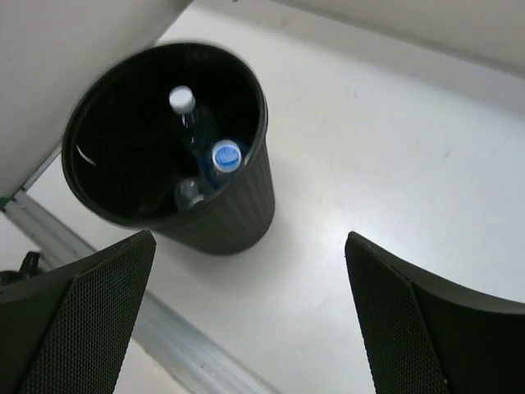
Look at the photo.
Input: The bin at (123, 155) — how far ahead of the fingertips along the approach axis?
[A] 648 millimeters [B] 404 millimeters [C] 252 millimeters [D] 157 millimeters
Output: C
Input: L/R offset to the bin at (123, 155) from the tips?
[A] left by 192 millimeters [B] right by 192 millimeters
Output: A
